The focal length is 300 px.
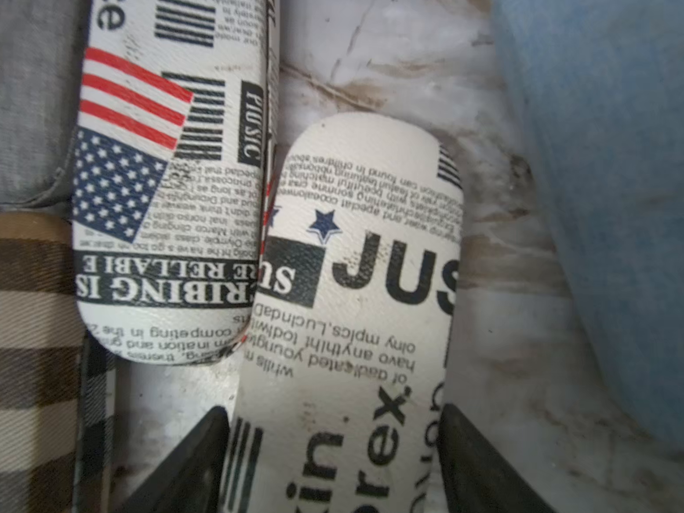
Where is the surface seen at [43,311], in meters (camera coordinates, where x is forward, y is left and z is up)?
(0.092, 0.096, -0.017)

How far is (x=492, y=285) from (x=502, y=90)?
7.2 centimetres

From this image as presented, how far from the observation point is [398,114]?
0.396ft

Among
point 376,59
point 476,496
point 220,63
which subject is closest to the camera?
point 476,496

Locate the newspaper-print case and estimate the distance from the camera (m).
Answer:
[356, 273], 0.082 m

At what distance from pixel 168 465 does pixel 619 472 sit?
0.474 feet

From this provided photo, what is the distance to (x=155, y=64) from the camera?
0.094m

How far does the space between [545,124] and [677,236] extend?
0.045 metres

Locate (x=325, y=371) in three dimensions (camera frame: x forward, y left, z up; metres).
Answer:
(0.081, 0.005, -0.029)

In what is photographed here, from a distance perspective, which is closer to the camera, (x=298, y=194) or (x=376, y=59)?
(x=298, y=194)

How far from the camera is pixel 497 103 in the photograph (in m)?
0.118

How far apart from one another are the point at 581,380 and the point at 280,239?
116 mm

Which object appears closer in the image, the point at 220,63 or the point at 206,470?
the point at 206,470

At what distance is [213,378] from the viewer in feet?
0.391

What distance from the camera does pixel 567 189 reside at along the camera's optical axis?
0.091 metres

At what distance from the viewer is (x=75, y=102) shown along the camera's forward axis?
0.350 feet

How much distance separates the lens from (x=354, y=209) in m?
0.084

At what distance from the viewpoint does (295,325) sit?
0.081m
